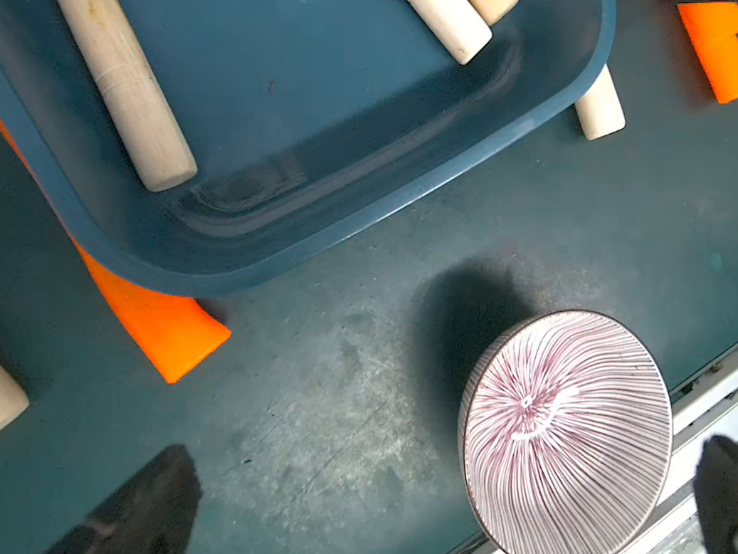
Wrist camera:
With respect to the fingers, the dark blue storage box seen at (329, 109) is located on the left.
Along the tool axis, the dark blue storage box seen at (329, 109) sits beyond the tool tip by 0.190 meters.
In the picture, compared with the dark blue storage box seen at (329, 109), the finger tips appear lower.
